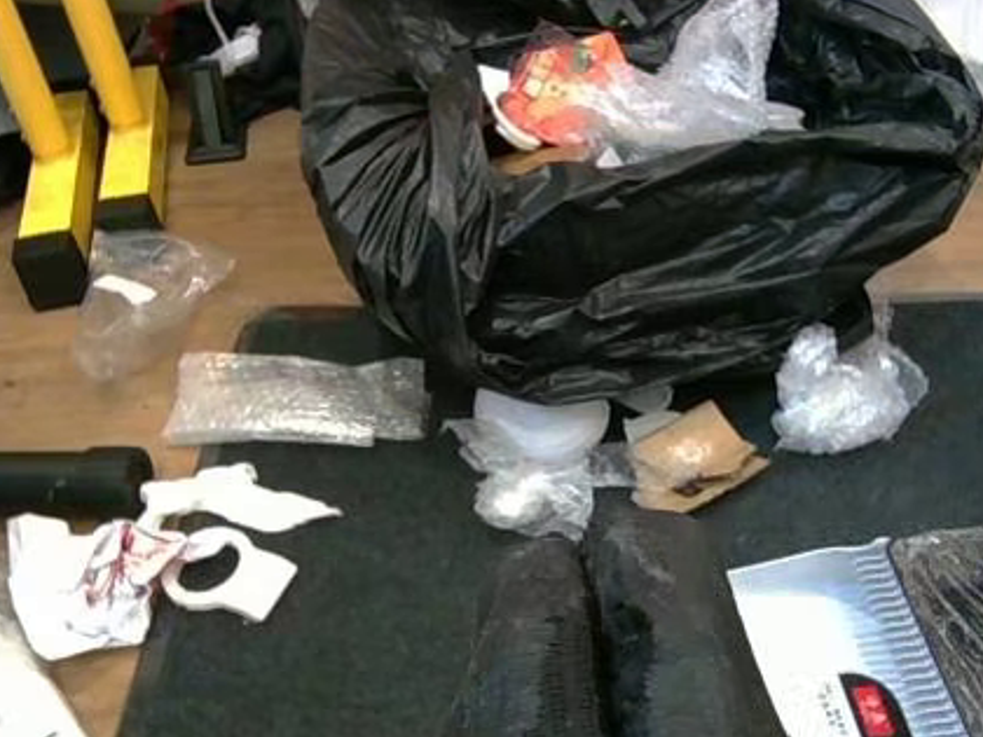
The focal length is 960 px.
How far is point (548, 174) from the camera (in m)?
0.679
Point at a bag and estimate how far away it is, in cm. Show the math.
Position in the image: (560, 281)
Edges: (303, 131), (981, 111)
Size in pixels = √((981 - 303)² + (131 - 111)²) = 678 px
Actual size ≈ 49.6 cm
Distance = focal length · actual size / size in pixels = 960 · 49.6 / 678 = 70.2 cm
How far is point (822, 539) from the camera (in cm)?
69.1
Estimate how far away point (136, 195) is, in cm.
92.8
